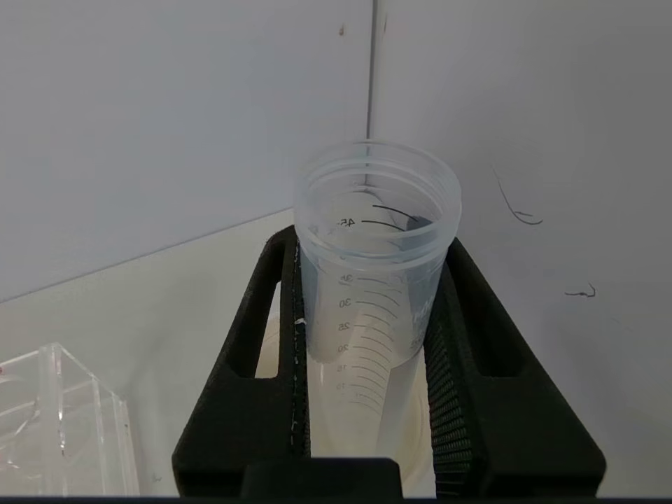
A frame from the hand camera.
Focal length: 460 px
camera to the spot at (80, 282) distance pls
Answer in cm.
29.5 centimeters
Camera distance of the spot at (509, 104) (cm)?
17.7 centimeters
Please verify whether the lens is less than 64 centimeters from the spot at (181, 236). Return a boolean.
true
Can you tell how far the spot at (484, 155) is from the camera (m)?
0.201 meters
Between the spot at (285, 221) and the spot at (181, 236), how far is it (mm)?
72 millimeters
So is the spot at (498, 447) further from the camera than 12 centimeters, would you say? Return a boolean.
false
